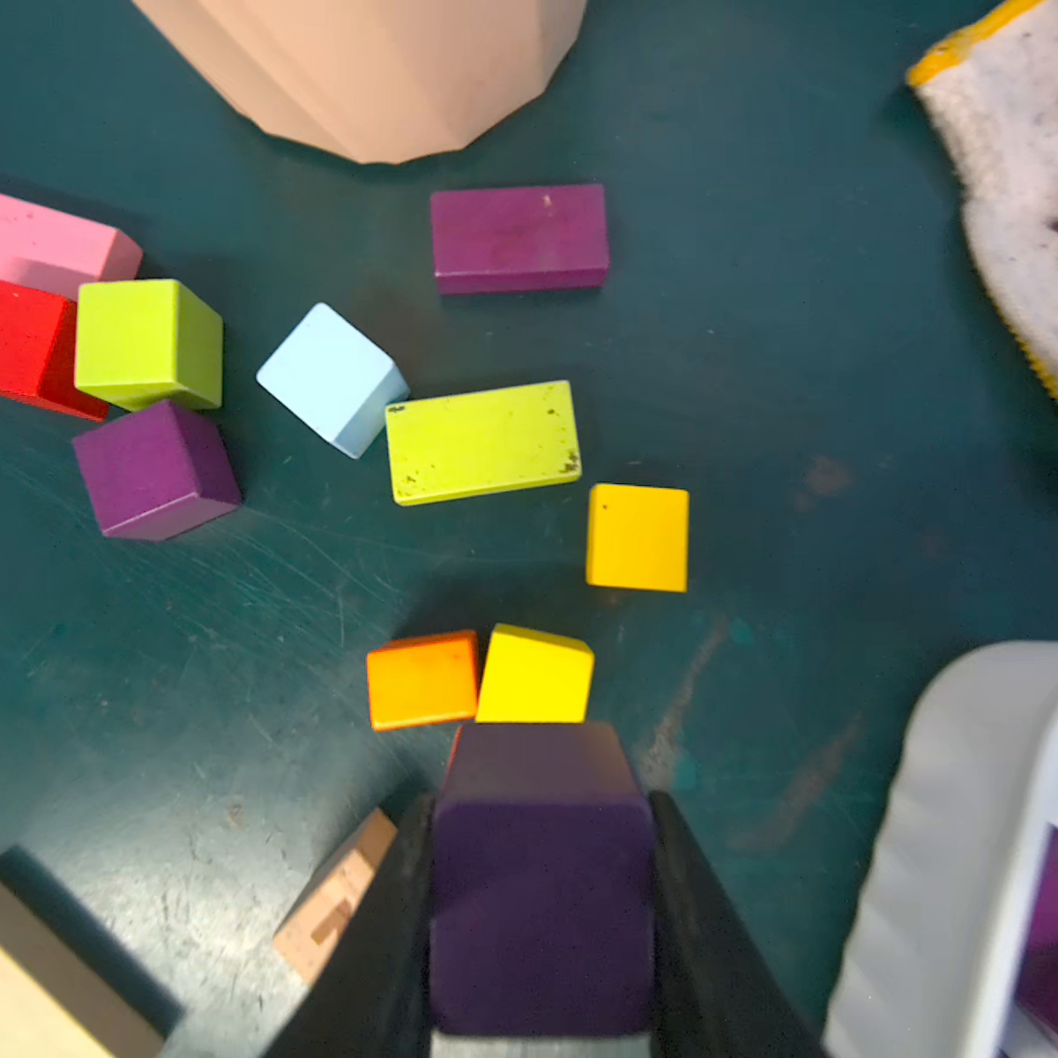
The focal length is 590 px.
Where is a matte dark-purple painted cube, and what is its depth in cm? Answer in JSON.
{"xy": [152, 460], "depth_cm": 17.1}
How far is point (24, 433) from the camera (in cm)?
19.9
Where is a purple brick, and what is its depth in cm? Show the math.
Position in the image: (511, 236)
Opposite edges: (433, 244), (607, 235)
Apparent span = sqrt((607 - 433)^2 + (244 - 235)^2) = 174 px
Actual span: about 5.8 cm
Depth = focal length * actual span / apparent span = 590 * 5.8 / 174 = 19.7 cm
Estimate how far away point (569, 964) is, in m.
0.075
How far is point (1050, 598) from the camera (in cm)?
20.4
